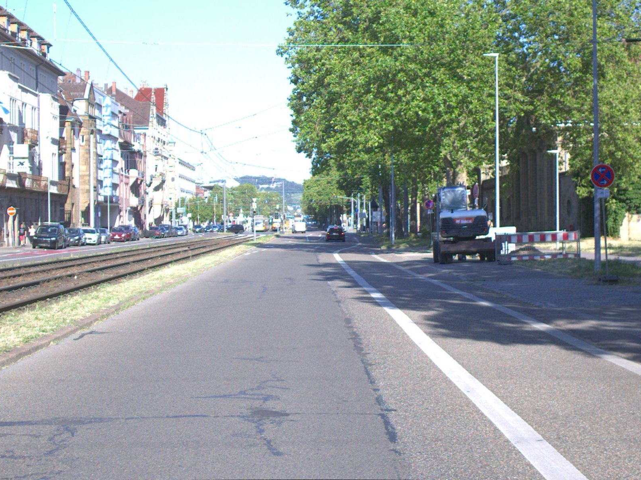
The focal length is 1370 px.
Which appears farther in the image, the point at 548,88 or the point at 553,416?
the point at 548,88

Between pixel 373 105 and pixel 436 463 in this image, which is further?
pixel 373 105

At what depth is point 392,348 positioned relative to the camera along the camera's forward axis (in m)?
16.8

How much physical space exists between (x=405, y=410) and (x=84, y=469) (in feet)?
11.7

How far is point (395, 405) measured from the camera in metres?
11.4

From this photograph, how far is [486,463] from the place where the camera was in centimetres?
876

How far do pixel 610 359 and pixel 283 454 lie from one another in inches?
314

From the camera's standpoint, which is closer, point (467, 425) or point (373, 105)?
point (467, 425)

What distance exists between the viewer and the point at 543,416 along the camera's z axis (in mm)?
11010

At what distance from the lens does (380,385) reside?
511 inches

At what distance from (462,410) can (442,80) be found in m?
50.4

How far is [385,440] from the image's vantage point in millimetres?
9524

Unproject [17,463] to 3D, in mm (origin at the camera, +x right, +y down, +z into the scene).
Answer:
(-1896, 1391, 8564)

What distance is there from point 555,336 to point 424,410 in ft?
27.8

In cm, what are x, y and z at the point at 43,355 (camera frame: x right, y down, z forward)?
(-308, 128, 1525)

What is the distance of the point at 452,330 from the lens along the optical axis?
19.9 m

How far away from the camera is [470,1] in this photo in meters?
65.4

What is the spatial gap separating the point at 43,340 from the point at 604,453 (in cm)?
867

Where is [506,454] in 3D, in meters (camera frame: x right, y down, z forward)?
(1.22, 1.40, 9.05)

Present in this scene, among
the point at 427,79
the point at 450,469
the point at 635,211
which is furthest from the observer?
the point at 635,211

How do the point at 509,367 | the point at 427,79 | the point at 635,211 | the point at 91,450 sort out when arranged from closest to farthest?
1. the point at 91,450
2. the point at 509,367
3. the point at 427,79
4. the point at 635,211

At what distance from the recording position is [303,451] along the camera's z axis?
9.12m

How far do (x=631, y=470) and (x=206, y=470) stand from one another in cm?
267
